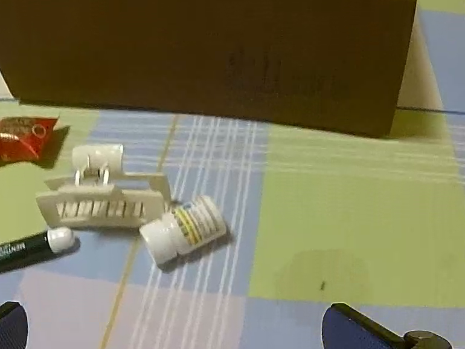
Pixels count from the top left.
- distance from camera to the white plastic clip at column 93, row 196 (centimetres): 27
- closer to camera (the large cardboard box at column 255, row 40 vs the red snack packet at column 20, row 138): large cardboard box
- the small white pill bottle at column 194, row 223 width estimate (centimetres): 3
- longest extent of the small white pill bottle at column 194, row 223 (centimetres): 5
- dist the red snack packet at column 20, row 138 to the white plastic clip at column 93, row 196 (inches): 4
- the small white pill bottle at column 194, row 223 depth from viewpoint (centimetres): 26
